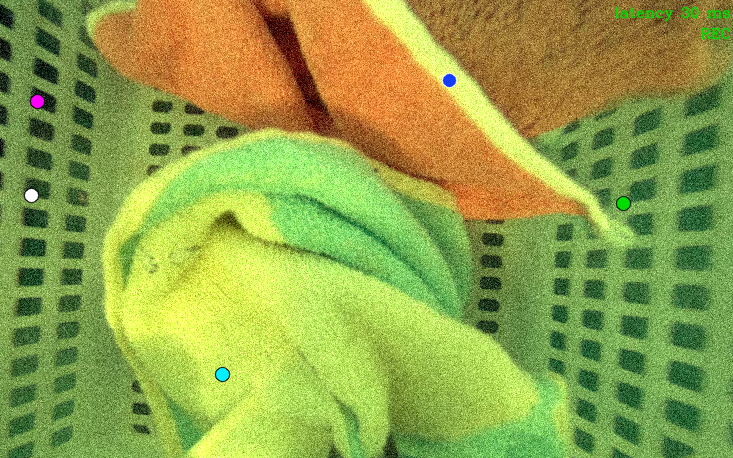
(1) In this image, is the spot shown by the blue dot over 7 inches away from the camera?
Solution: Nope.
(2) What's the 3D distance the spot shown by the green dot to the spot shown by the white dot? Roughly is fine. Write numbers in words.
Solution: Eight inches.
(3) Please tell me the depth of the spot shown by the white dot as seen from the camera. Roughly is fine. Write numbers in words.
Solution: Five inches.
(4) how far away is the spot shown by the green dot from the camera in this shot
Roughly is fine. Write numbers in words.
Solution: Four inches.
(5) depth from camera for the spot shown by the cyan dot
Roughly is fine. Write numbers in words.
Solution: Four inches.
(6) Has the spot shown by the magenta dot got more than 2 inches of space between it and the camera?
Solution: Yep.
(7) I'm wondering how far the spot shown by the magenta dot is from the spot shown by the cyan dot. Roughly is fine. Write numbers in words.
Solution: Five inches.
